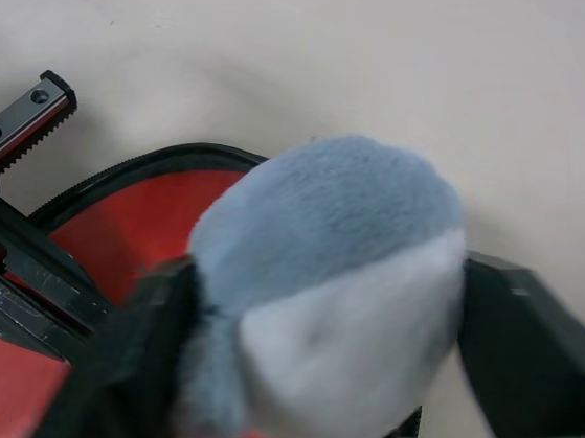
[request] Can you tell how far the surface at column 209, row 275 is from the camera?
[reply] Its depth is about 8.3 centimeters.
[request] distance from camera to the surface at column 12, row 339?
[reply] Somewhere near 12.6 centimeters.
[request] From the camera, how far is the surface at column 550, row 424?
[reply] It's about 6.9 centimeters away.
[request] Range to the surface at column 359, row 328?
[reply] It's about 7.8 centimeters away.
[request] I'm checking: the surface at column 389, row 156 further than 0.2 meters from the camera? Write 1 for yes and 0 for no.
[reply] 0
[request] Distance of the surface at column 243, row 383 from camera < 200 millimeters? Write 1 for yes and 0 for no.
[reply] 1
